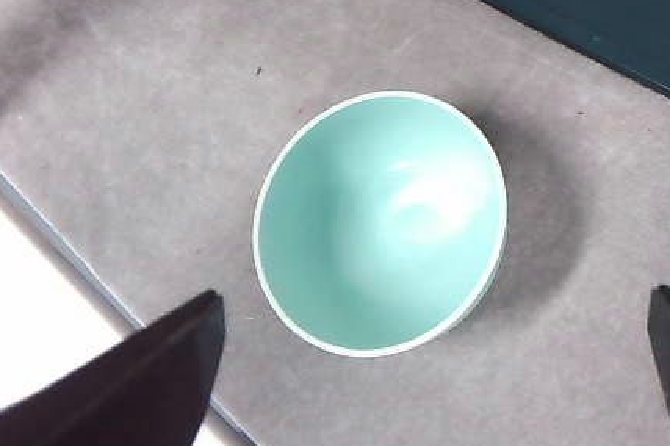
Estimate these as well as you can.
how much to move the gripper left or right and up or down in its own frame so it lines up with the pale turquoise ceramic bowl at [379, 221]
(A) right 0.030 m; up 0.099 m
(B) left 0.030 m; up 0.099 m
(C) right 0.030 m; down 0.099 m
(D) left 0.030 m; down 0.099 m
D
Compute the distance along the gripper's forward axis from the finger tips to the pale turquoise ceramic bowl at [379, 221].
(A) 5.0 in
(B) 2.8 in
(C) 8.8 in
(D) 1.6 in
C
